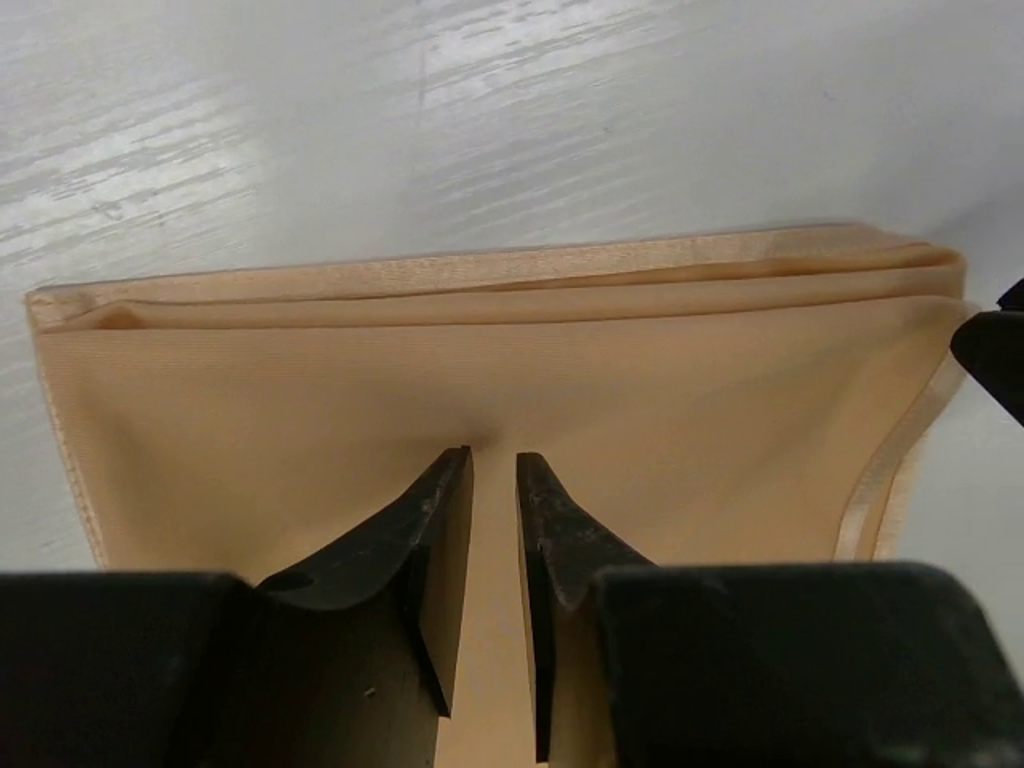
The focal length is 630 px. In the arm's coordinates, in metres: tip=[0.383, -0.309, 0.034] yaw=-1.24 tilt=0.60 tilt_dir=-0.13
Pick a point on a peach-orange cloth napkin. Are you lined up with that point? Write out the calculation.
Peach-orange cloth napkin: pixel (730, 392)
Going straight down, the gripper lands at: (475, 432)
Error right in the image ≈ 0.075 m
Error up in the image ≈ 0.004 m
Image right, in the arm's axes = (cos(yaw), sin(yaw)) = (cos(-1.24), sin(-1.24)) = (0.325, -0.946)
Image up, in the arm's axes = (-sin(yaw), cos(yaw)) = (0.946, 0.325)
Move = error right * image right + error up * image up = 0.075 * (0.325, -0.946) + 0.004 * (0.946, 0.325) = (0.028, -0.070) m
Goal = tip + move = (0.383, -0.309) + (0.028, -0.070) = (0.411, -0.379) m
Length of the move = sqrt(0.028^2 + (-0.070)^2) = 0.075 m
Lined up (within 0.02 m)? 0.075 >= 0.02, so no
